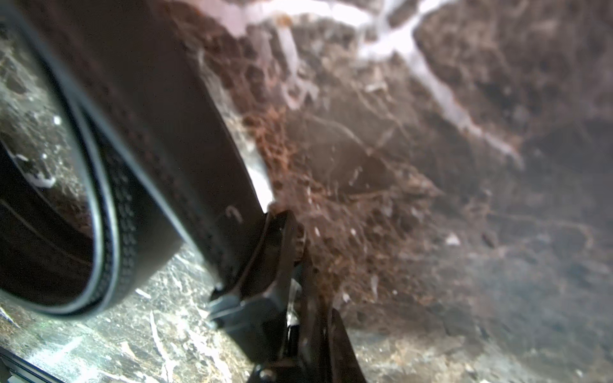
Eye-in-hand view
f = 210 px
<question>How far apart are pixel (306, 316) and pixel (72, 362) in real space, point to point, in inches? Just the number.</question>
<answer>10.5</answer>
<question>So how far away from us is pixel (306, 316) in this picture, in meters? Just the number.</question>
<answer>0.078</answer>
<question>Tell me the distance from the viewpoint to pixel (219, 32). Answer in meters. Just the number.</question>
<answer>0.066</answer>
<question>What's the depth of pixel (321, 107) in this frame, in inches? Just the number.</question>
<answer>2.6</answer>
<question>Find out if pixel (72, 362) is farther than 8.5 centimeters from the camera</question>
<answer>yes</answer>
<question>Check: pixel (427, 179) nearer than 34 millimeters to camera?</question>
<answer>no</answer>
